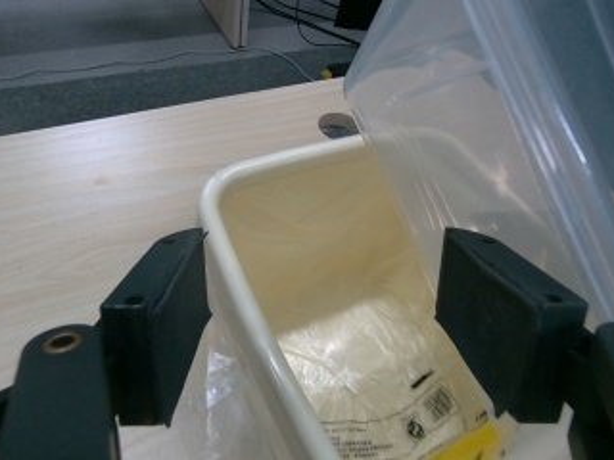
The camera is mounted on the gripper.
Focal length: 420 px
### Point 206,242 is it farther from camera than point 181,324?
Yes

### Depth estimate for the barcode, please. (Use "can't see it" if it's out of view.)
Its depth is about 29.0 centimeters.

